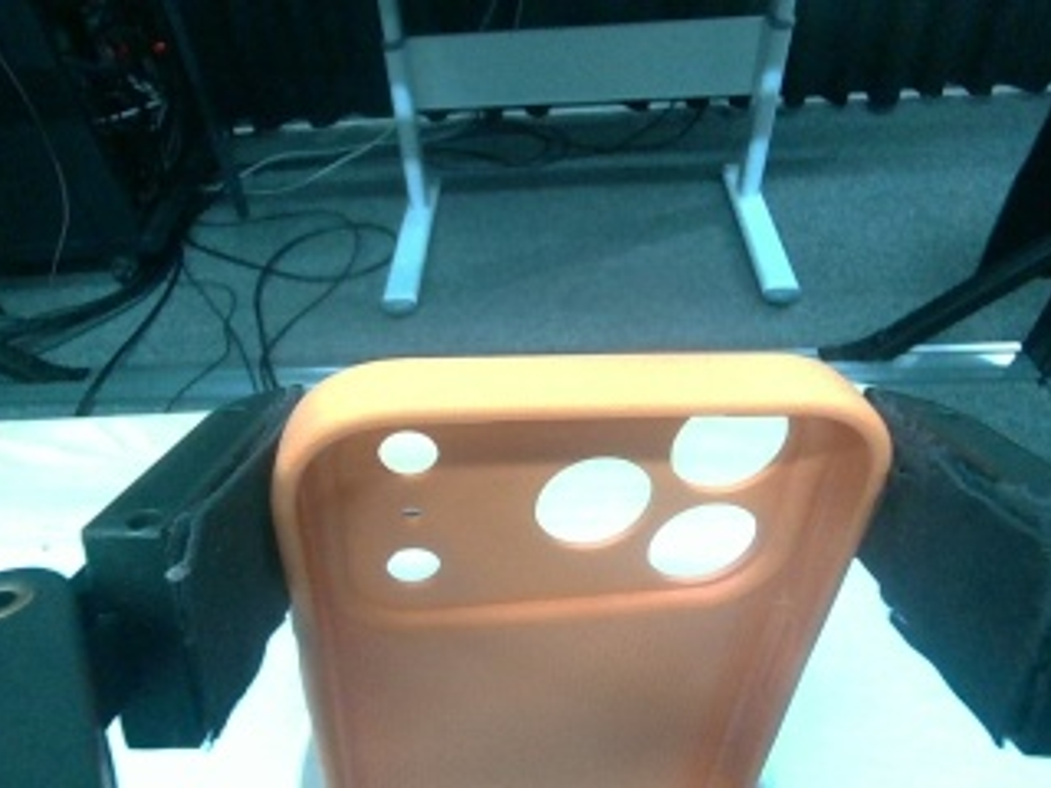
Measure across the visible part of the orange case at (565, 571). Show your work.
Physical span ≈ 6.7 cm
Edge pixels: (287, 571), (842, 571)
Span in pixels = 842 - 287 = 555 px
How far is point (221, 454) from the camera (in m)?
0.077
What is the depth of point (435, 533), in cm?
8.8
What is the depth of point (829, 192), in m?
1.662
